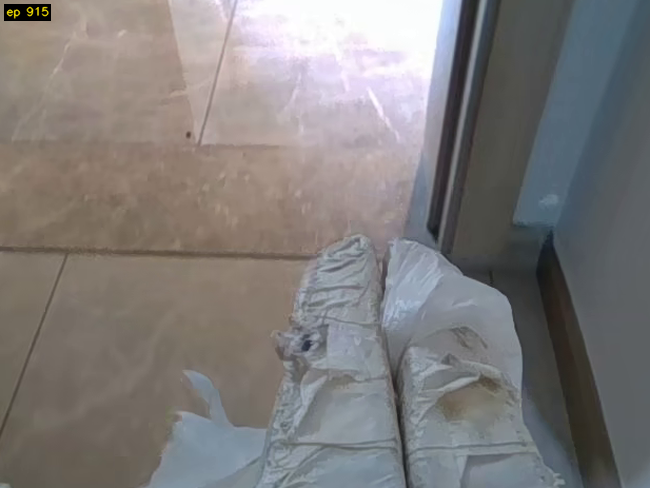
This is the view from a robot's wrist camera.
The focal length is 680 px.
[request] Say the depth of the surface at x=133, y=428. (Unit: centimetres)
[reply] 82.5cm
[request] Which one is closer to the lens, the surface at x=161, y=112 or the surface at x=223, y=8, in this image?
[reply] The surface at x=161, y=112
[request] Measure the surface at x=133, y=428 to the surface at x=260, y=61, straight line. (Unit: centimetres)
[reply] 82.5cm
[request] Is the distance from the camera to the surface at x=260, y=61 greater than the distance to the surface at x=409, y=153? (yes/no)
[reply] Yes
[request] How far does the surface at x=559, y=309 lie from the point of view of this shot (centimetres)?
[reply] 89.8cm
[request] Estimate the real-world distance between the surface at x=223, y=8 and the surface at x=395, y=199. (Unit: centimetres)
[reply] 69.8cm
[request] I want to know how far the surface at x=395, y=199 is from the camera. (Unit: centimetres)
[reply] 110.9cm
